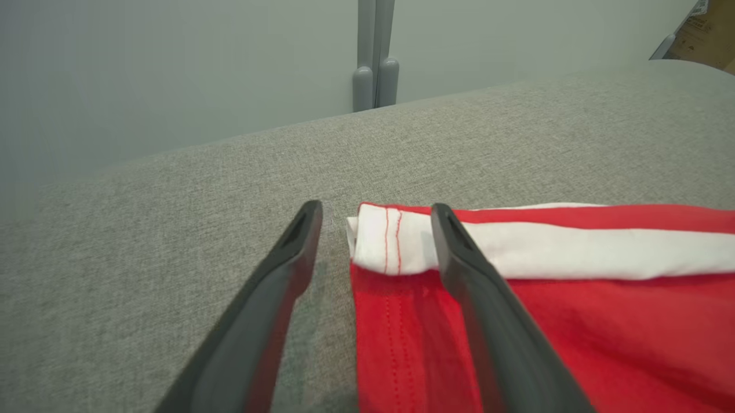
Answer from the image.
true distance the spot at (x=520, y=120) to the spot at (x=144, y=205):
23.4 centimeters.
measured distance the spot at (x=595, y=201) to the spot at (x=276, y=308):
17.5 centimeters.
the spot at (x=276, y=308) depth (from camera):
7.1 centimeters.
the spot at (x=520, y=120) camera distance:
19.9 centimeters.
